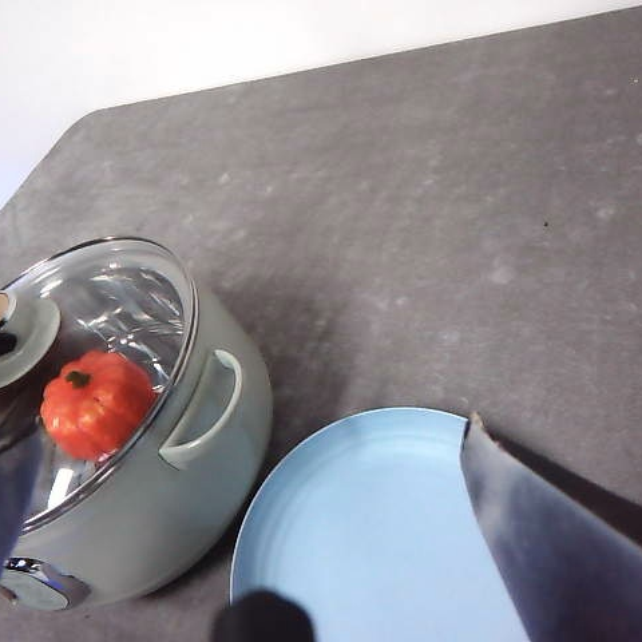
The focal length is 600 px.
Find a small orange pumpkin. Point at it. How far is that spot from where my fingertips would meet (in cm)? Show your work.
Where the fingertips would meet: pixel (253, 435), depth ≈ 13.4 cm
Small orange pumpkin: pixel (96, 403), depth ≈ 41.5 cm
Ahead = object depth - fingertip depth = 41.5 - 13.4 = 28.1 cm
Right of the fingertips ≈ -10.8 cm
Down from the fingertips ≈ 3.2 cm
Distance = √(ahead² + right² + down²) = √(28.1² + (-10.8)² + 3.2²) = 30.3 cm
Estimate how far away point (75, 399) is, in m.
0.419
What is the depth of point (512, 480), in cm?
9.7
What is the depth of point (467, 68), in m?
0.632
